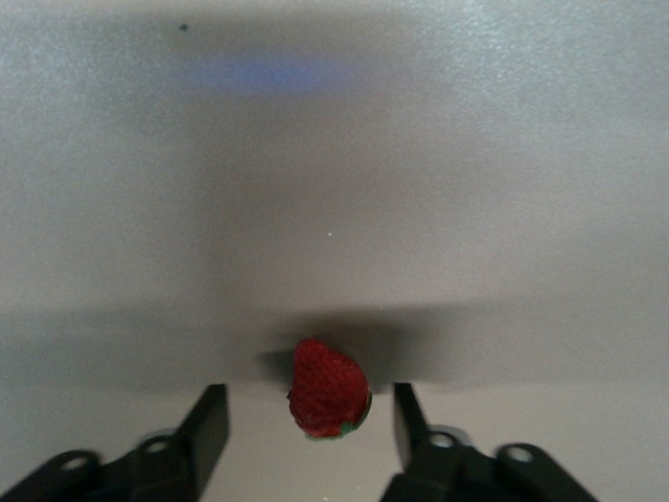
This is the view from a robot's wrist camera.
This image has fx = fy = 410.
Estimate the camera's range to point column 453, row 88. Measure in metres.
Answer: approx. 0.12 m
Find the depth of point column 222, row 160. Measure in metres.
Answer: approx. 0.13 m
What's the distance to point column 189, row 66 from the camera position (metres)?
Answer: approx. 0.12 m
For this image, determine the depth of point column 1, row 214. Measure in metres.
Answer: approx. 0.14 m
